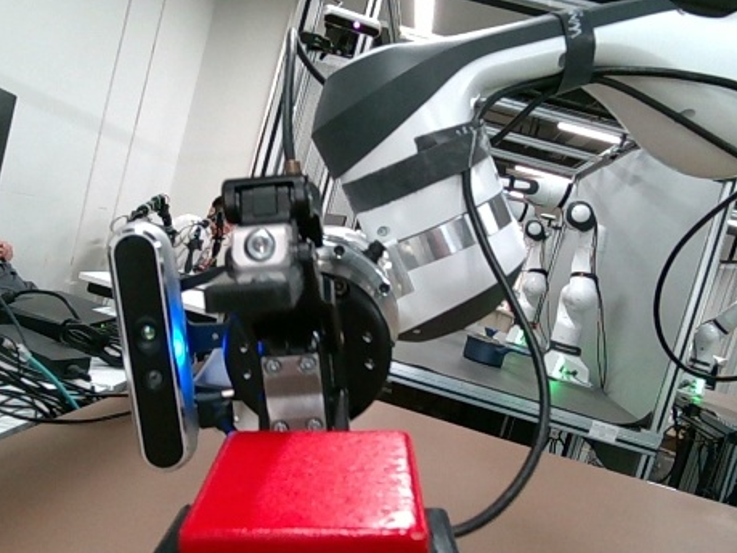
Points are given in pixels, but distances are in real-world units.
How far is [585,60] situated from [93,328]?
97.9cm

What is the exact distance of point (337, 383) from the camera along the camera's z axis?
255 mm

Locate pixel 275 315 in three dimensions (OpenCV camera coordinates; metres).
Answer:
(-0.034, 0.015, 0.227)

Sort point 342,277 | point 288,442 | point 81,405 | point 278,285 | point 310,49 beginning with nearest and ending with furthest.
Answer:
point 288,442 → point 278,285 → point 342,277 → point 81,405 → point 310,49

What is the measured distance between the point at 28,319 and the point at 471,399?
147.3 cm

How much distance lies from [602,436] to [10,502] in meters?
1.929

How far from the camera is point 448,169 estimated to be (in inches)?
13.58

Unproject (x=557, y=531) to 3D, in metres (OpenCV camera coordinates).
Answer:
(0.271, 0.365, 0.879)

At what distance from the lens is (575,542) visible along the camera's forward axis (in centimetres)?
85.5

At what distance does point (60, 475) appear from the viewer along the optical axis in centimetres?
64.7

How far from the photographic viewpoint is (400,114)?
345 mm

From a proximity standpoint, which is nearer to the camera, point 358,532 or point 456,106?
point 358,532

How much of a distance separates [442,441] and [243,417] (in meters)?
0.987

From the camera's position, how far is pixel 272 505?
12.4 centimetres

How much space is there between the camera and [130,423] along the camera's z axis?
0.853 m

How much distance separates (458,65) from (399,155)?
0.061m

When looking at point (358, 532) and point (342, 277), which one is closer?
point (358, 532)

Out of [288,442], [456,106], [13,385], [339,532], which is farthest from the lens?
[13,385]

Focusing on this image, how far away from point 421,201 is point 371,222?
0.030 meters

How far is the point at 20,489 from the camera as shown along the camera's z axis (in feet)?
1.951

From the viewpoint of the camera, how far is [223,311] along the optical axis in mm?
186

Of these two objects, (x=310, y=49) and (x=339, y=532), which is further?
(x=310, y=49)

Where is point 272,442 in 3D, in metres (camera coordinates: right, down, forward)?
(-0.024, 0.041, 0.150)
